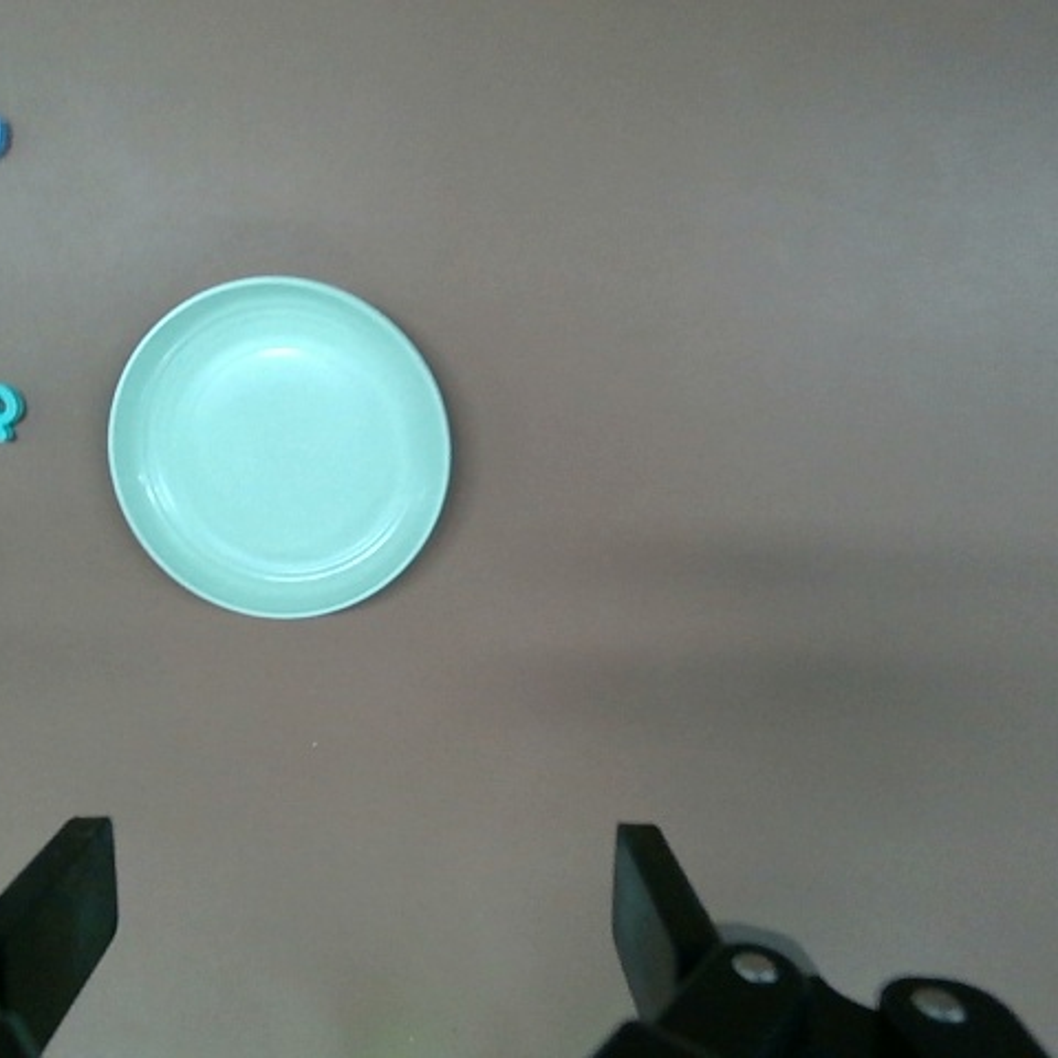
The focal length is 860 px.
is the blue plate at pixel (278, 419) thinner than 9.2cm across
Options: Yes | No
No
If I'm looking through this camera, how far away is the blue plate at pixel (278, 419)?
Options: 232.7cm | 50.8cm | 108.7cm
50.8cm
